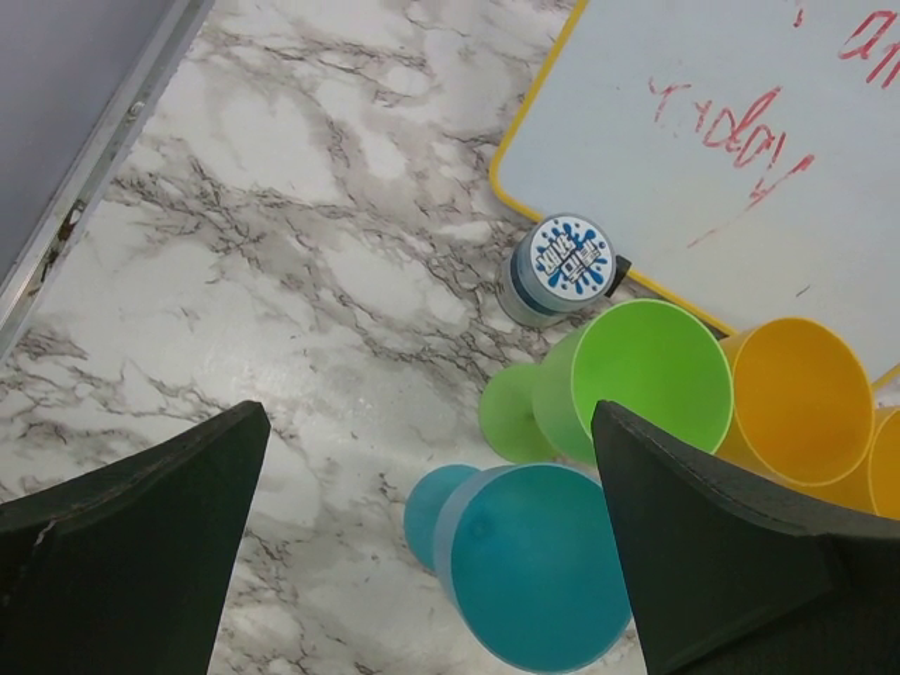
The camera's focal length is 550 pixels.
forward distance from the jaw tips along the gripper's axis to the yellow cup located at (802, 421) (cm): 8.4
sideways move to the yellow cup located at (802, 421) (cm; positive means right): 20.5
the green cup located at (644, 357) forward separation from the fingertips along the gripper's axis (cm): 10.9
